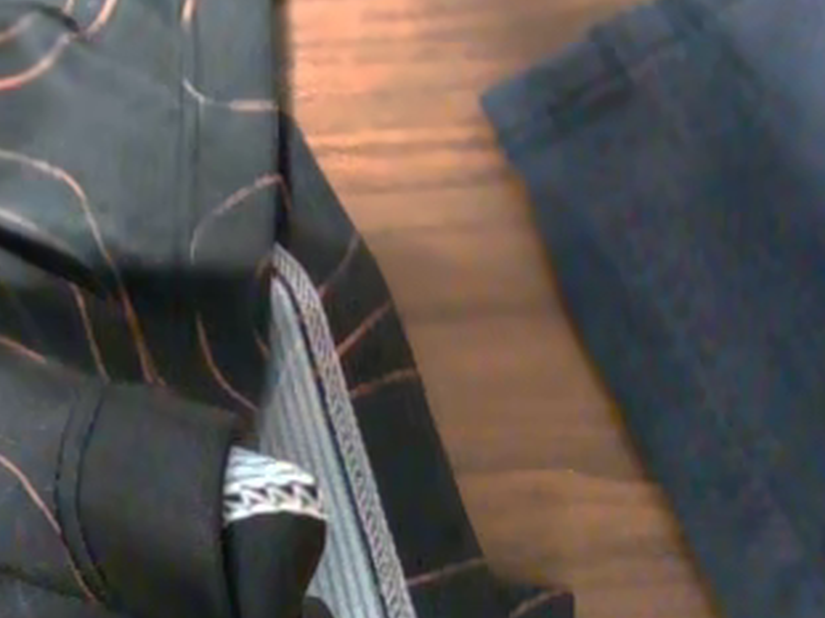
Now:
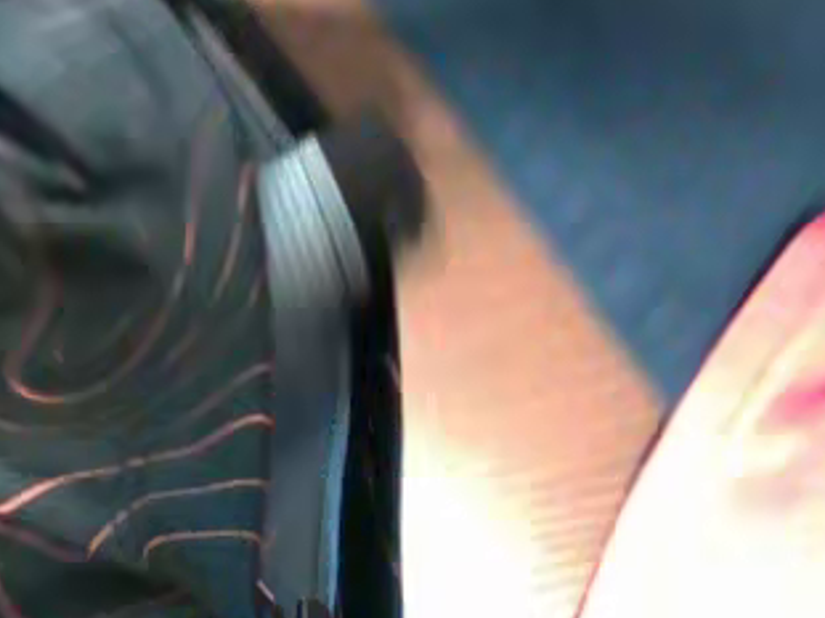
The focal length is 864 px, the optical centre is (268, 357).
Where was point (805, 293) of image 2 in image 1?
out of view
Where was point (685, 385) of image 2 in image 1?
out of view
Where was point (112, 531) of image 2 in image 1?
out of view
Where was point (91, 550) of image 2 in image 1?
out of view
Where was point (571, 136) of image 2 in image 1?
out of view
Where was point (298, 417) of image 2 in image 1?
out of view
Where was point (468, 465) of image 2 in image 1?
out of view
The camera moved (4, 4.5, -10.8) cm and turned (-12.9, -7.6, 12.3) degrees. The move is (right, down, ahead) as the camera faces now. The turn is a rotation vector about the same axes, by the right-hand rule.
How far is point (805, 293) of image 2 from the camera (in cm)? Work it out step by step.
Match in image 1: out of view, so can't triangulate
Estimated depth ≈ 22.9 cm
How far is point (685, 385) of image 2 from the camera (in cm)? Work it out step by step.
Match in image 1: out of view, so can't triangulate
Estimated depth ≈ 24.5 cm
